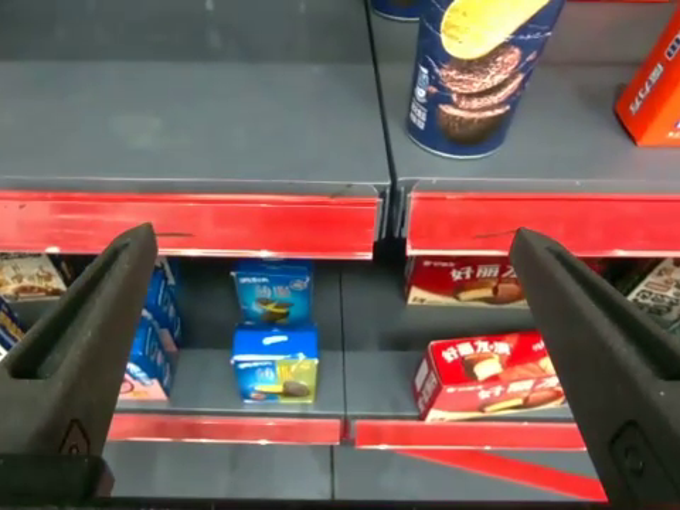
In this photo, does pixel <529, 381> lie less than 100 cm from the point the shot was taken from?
yes
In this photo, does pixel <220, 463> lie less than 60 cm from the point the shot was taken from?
no
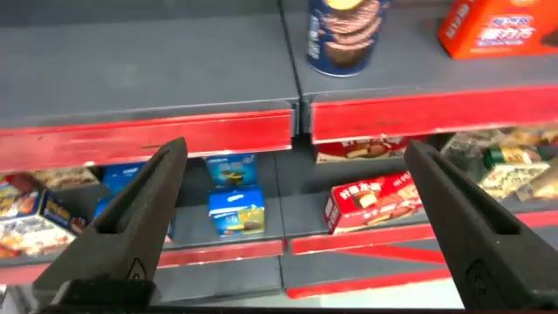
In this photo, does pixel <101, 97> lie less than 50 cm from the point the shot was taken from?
yes
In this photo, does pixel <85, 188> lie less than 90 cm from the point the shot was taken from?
yes
